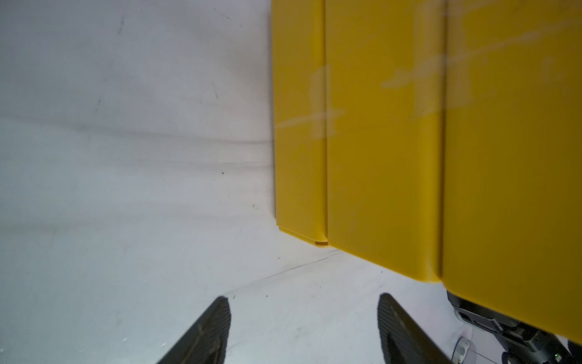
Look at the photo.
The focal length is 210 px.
**Question:** Is the point at (x=240, y=156) more than 8.3 cm from where the picture was taken?
**Answer:** Yes.

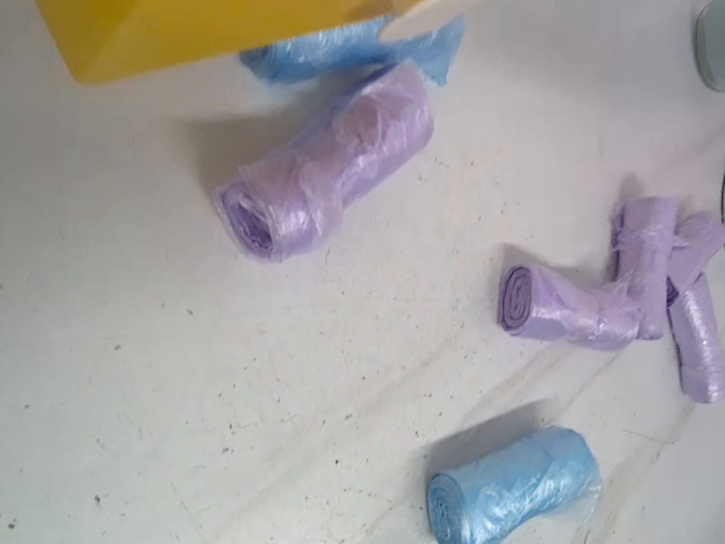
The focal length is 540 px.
**Question:** Is the point at (x=385, y=142) more than 10 cm from where the picture was taken?
**Answer:** Yes.

